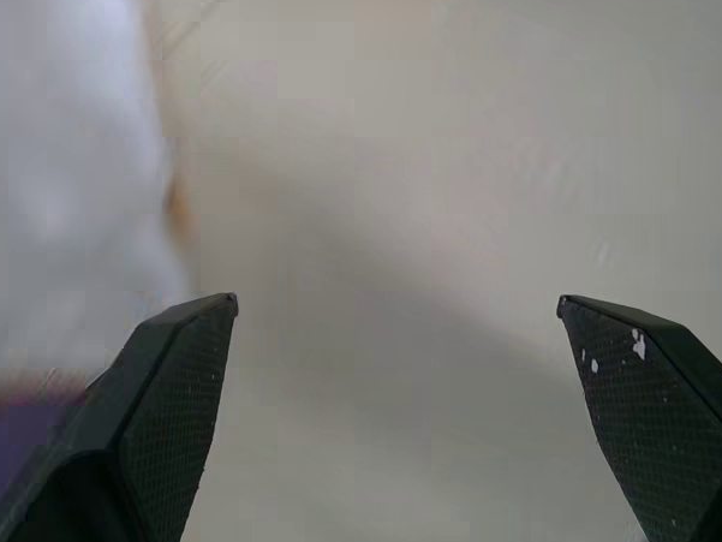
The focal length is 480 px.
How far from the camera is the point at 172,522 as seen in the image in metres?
0.07

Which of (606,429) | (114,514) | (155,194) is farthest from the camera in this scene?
(155,194)

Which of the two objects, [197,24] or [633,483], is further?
[197,24]

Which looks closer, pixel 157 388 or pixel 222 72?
pixel 157 388

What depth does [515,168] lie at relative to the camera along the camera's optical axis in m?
0.27

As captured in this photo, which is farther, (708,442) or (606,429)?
(606,429)

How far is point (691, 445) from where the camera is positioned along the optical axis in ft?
0.21

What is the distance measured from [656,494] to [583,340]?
30 millimetres

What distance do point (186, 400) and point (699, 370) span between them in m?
0.08

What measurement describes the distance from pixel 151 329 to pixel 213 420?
23 mm

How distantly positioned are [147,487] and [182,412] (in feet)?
0.04

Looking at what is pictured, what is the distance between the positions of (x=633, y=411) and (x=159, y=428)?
7.3cm

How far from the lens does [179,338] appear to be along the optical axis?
0.07 m

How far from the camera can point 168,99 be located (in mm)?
297

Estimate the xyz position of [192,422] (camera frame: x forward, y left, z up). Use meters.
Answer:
(0.076, 0.027, -0.024)

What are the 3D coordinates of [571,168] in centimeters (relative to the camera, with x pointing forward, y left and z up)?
(26.4, -11.6, 5.7)

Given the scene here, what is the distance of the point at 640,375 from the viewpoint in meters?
0.08

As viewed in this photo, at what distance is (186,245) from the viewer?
0.905ft

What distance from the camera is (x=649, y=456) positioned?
73 mm

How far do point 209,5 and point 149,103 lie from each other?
0.256 feet

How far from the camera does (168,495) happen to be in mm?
66

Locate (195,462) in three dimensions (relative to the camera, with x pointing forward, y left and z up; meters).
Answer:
(0.076, 0.027, -0.031)

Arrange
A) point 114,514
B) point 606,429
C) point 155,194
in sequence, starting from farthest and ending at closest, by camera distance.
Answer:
point 155,194, point 606,429, point 114,514
